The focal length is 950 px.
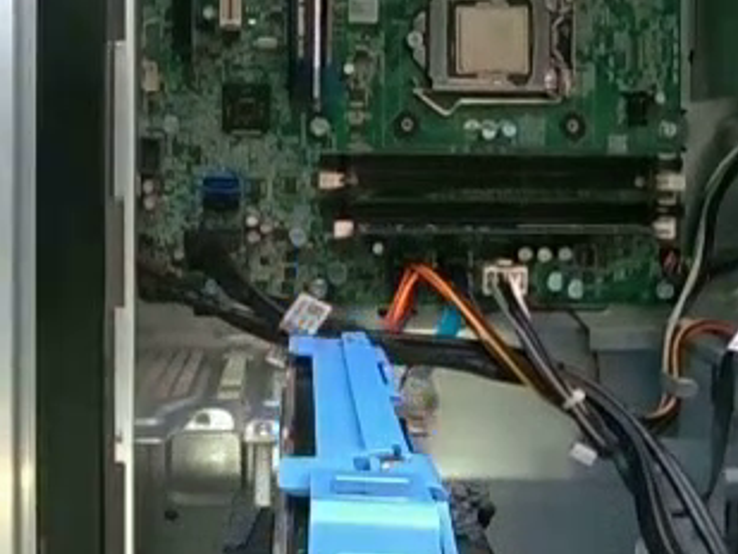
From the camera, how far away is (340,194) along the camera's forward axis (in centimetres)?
41.0

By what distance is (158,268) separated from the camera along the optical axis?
386 millimetres

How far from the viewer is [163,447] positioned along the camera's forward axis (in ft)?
1.440

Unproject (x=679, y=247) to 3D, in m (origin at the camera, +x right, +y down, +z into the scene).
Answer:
(0.138, -0.014, 0.435)

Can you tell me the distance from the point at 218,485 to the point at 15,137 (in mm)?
187

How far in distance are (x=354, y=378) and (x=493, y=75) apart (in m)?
0.242

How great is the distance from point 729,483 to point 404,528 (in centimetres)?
37.0

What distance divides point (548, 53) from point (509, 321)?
120 millimetres

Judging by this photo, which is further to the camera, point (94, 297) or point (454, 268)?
point (454, 268)

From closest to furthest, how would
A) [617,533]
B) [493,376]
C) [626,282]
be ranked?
[493,376] < [626,282] < [617,533]

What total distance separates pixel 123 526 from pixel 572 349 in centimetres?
24.2

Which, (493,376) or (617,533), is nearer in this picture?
(493,376)

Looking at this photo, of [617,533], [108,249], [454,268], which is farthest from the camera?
[617,533]

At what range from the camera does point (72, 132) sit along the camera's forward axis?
0.841ft

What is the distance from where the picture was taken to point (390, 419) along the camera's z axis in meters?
0.184

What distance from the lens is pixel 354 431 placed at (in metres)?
0.177

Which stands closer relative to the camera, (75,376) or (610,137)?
(75,376)

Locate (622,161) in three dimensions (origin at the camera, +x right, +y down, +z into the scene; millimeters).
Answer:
(112, -52, 427)

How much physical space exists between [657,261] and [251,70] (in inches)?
7.92

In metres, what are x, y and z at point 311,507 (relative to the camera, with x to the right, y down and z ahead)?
(-0.009, 0.034, 0.143)

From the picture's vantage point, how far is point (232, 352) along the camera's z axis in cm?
41.8

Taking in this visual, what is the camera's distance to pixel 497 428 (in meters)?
0.460

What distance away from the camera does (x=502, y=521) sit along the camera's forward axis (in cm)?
46.5
